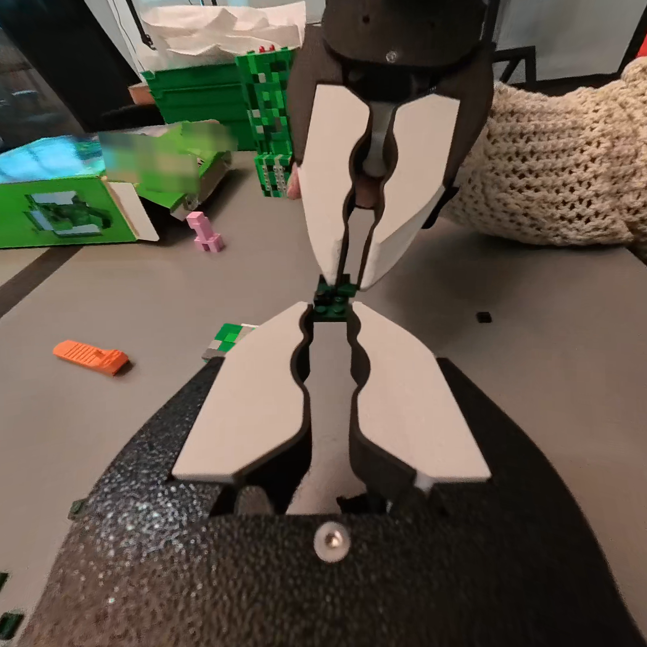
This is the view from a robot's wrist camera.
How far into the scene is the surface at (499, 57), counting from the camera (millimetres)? 2353
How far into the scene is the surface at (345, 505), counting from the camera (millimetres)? 148
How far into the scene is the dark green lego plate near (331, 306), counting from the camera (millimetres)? 145
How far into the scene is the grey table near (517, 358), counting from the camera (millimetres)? 194
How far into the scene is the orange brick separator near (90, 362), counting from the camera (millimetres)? 231
